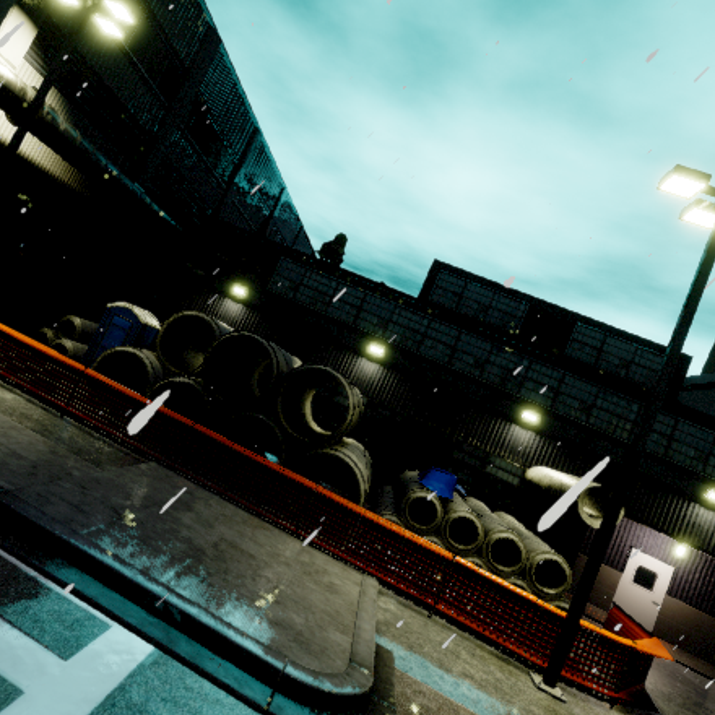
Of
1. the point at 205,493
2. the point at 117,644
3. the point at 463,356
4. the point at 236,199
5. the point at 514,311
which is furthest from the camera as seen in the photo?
the point at 236,199

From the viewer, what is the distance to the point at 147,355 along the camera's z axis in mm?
14364

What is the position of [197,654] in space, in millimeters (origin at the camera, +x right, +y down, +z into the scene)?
(-1810, 3245, 5856)

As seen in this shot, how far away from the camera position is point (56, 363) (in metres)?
11.7

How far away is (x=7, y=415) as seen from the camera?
994cm

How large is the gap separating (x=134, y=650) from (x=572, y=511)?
12.3m

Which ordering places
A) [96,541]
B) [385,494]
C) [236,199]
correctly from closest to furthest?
1. [96,541]
2. [385,494]
3. [236,199]

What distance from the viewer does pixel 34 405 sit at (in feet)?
37.6

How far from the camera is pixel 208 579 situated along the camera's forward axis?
724 centimetres

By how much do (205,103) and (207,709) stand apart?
935 inches

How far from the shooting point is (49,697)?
14.2 ft

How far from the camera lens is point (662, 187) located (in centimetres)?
1128

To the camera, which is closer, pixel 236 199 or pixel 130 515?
pixel 130 515

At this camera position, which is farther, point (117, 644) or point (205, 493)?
point (205, 493)

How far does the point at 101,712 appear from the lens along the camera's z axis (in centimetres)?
449

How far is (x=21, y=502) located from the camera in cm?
653

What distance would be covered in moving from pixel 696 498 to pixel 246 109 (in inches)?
1018

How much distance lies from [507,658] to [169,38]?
2196cm

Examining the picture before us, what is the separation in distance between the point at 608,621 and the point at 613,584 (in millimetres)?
6873

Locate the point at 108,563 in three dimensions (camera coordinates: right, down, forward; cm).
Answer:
(-307, 248, 623)

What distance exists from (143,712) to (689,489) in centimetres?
1951

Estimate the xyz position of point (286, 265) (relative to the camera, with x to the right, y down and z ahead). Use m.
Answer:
(-3.02, -3.86, 20.98)

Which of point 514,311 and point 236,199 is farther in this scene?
point 236,199
